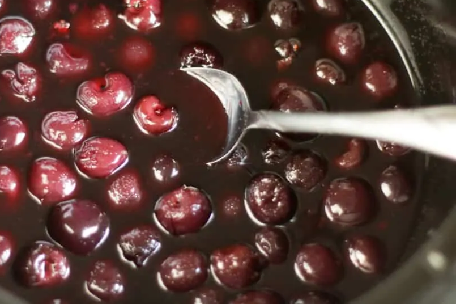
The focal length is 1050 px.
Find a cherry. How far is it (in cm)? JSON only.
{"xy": [78, 226], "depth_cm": 37.9}
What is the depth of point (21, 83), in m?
0.404
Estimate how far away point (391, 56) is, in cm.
42.2
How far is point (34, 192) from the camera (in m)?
0.388
